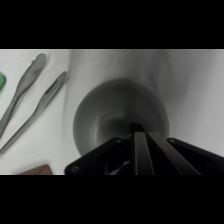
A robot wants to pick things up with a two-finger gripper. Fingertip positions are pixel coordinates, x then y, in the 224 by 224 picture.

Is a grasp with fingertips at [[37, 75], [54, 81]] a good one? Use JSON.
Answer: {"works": false, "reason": "finger_hits_object"}

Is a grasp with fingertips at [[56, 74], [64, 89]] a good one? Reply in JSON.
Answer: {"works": true}

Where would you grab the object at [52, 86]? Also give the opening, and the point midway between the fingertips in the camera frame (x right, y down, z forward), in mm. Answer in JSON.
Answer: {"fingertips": [[45, 88], [57, 99]], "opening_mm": 30, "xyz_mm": [-111, -35, 220]}

